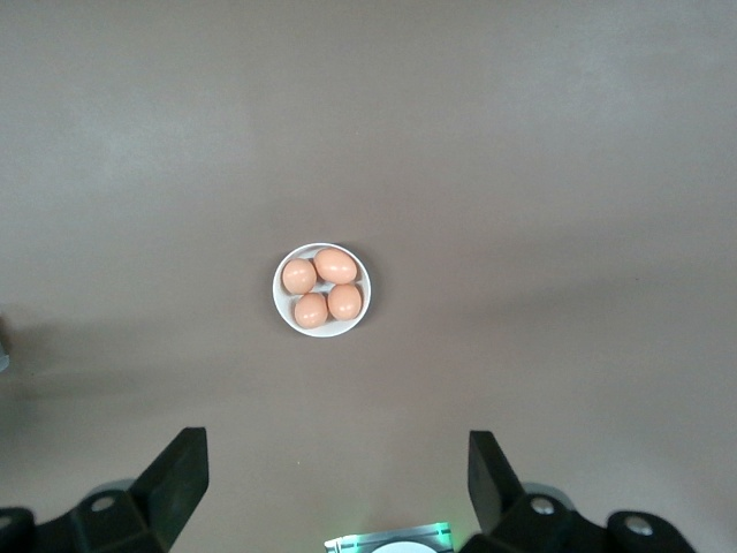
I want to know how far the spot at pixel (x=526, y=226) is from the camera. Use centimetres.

about 57.9 cm

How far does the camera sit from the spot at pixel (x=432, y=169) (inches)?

about 22.0 in

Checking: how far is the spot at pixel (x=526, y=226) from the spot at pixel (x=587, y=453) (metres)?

about 0.359 m

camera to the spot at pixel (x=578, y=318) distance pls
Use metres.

about 0.610 m

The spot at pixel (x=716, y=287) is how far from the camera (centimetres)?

about 60.4 cm

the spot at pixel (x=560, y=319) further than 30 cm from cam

yes

